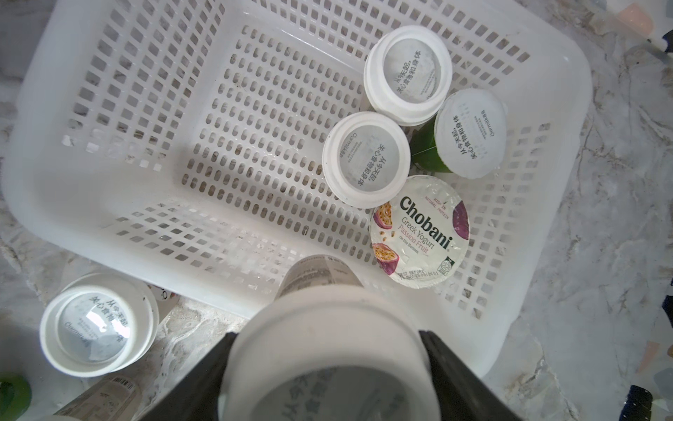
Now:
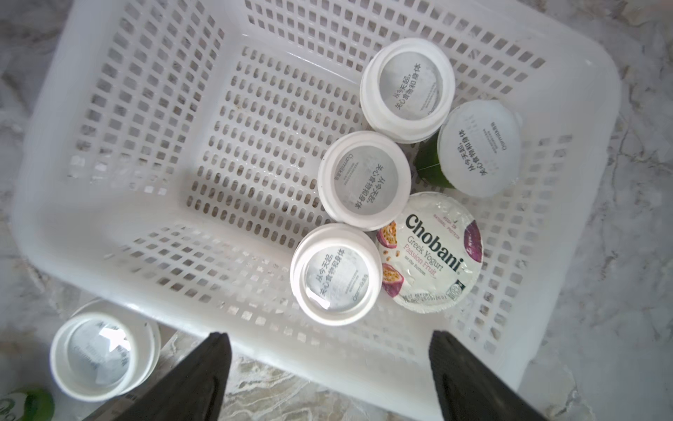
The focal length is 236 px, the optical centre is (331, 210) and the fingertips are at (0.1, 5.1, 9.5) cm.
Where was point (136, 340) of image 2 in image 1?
[134, 314]
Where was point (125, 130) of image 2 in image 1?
[123, 98]
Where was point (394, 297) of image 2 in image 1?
[390, 275]
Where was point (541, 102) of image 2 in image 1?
[524, 94]
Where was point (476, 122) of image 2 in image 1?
[468, 109]
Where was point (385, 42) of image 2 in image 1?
[386, 29]
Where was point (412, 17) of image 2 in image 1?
[414, 6]
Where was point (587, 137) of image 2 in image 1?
[562, 126]
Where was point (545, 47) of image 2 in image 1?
[530, 42]
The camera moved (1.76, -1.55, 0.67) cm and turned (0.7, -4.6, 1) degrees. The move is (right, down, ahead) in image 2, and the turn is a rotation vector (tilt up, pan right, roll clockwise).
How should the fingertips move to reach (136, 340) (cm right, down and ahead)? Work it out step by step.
Match in image 1: (134, 314)
Lens distortion: small
Without the rotation = (134, 314) rotated by (-0.7, 4.6, -1) degrees = (165, 314)
Shift in x = 165 - 136 = 29 px
Pixels from centre = 165 - 331 = -166 px
Depth = (focal length * move right - pixels from centre * move ahead) / shift = (236 * 1.76 - (-166) * 0.67) / 29 = (415.36 - (-111.22)) / 29 = 526.58 / 29 = 18.2 cm
Right of the camera ~ -15.1 cm
Down from the camera ~ 9.4 cm
From the fingertips = (right, down, depth) - fingertips = (-15.1, 9.4, 18.2) - (0.1, 5.1, 9.5) = (-15.2, 4.3, 8.7) cm
Would closing now pinch that exact spot? no
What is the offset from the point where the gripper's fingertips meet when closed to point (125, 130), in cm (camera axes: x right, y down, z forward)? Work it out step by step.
Match in image 1: (123, 98)
Lens distortion: small
Without the rotation = (123, 98) rotated by (-0.7, 4.6, -1) degrees = (154, 112)
Shift in x = 154 - 125 = 29 px
Pixels from centre = 154 - 331 = -177 px
Depth = (focal length * move right - pixels from centre * move ahead) / shift = (236 * 1.76 - (-177) * 0.67) / 29 = (415.36 - (-118.59)) / 29 = 533.95 / 29 = 18.4 cm
Right of the camera ~ -16.1 cm
Down from the camera ~ -5.8 cm
From the fingertips = (right, down, depth) - fingertips = (-16.1, -5.8, 18.4) - (0.1, 5.1, 9.5) = (-16.2, -10.9, 8.9) cm
Would closing now pinch that exact spot? no
